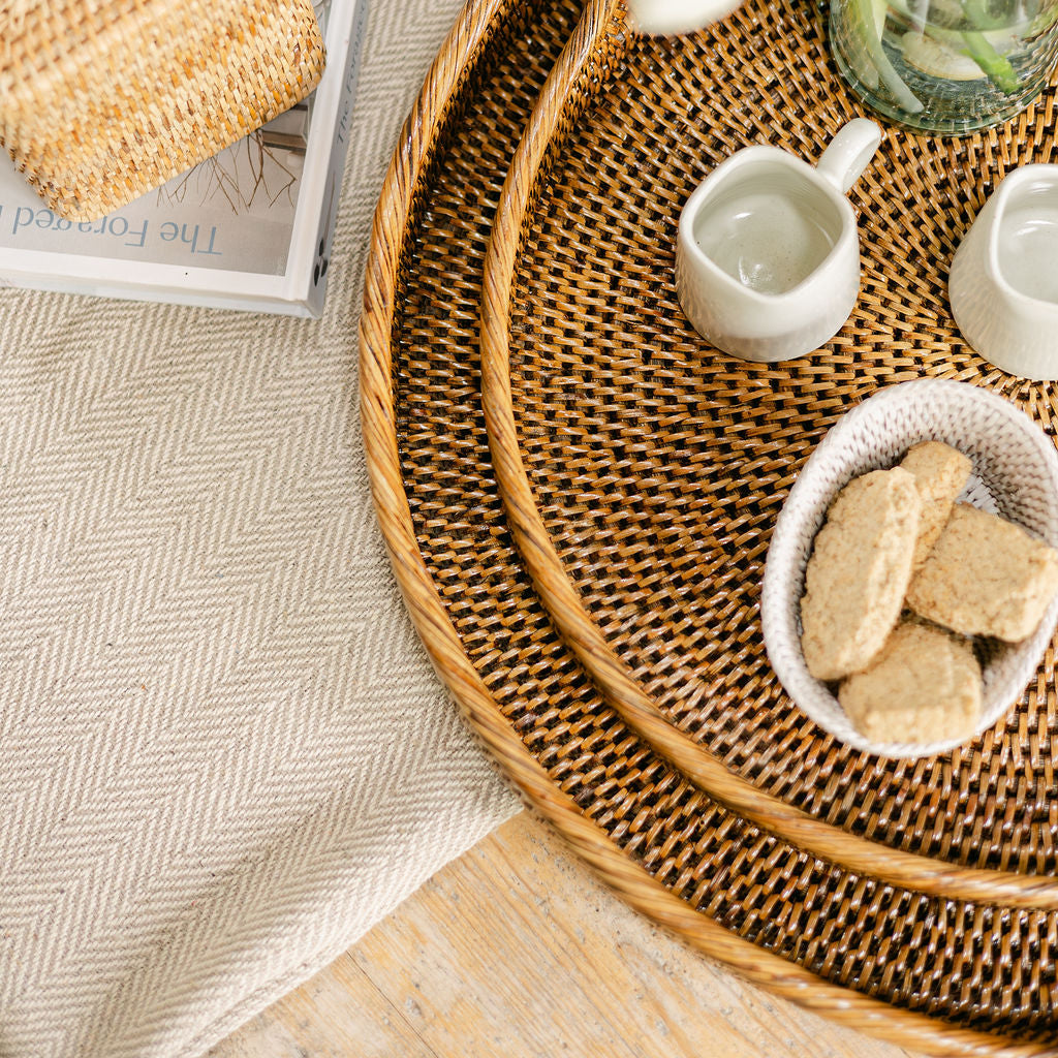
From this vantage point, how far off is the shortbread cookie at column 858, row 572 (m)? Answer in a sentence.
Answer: In this image, the depth of the shortbread cookie at column 858, row 572 is roughly 0.449 m.
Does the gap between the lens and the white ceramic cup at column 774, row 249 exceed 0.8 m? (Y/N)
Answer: N.
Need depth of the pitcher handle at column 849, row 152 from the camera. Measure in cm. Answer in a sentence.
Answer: The camera is separated from the pitcher handle at column 849, row 152 by 47.9 cm.
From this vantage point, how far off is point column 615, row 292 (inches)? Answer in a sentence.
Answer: Looking through the camera, point column 615, row 292 is about 20.5 in away.
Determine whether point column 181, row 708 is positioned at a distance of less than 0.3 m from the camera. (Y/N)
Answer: N.
